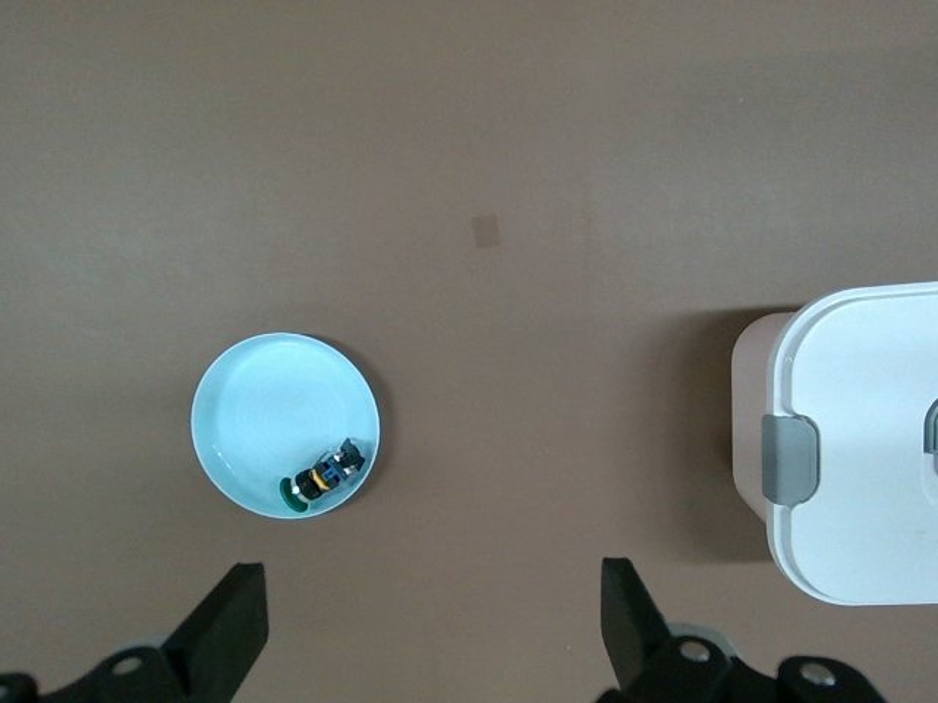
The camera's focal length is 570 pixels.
1. If the camera pans steadily, which direction, right or left, makes the small black switch located at column 326, row 475 drop out of view soonest?
right
2. If this photo were printed on thin paper and viewed from the back against a light, which side would the light-blue plate located at column 264, row 410 be on, right or left?
right
